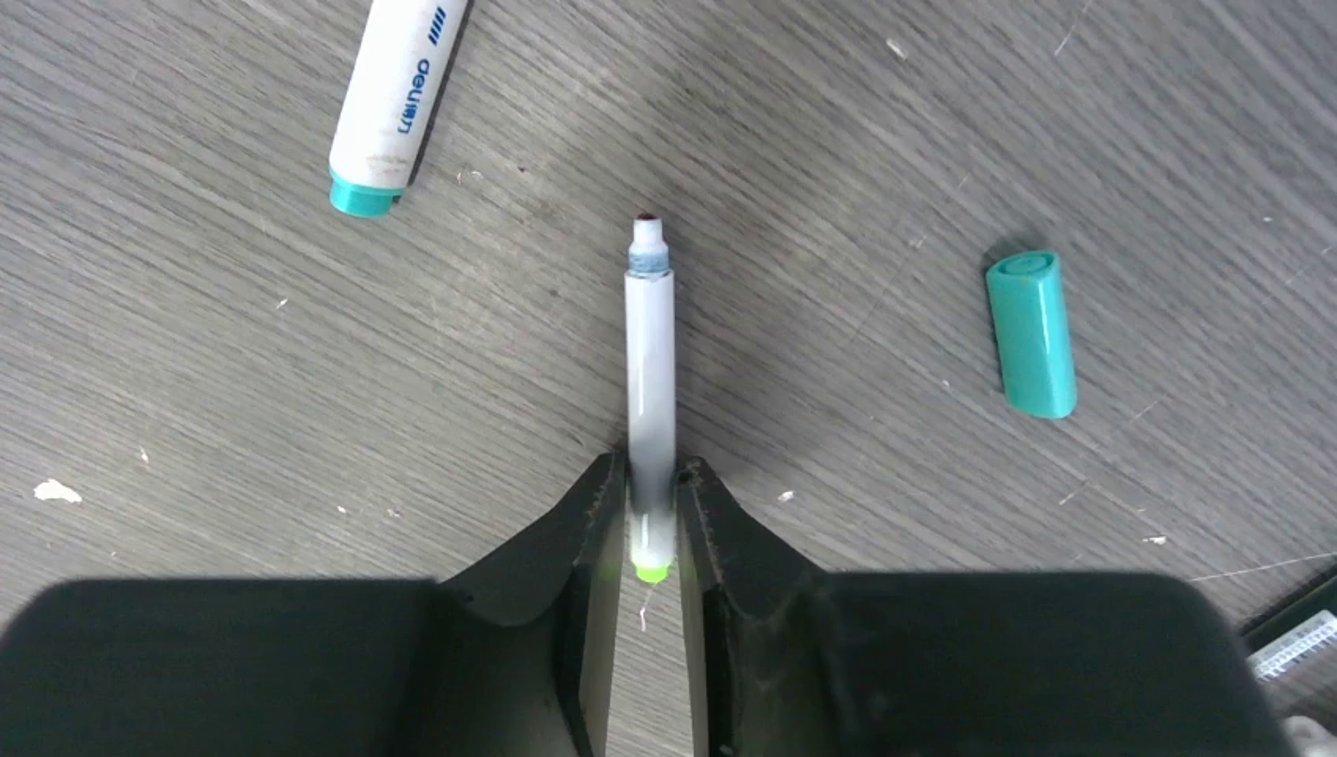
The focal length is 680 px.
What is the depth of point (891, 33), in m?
0.110
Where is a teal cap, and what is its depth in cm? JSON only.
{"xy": [1024, 279], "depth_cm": 11.9}
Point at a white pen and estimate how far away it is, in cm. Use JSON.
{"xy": [651, 387], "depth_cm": 13.1}
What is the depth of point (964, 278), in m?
0.129
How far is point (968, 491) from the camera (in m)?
0.151
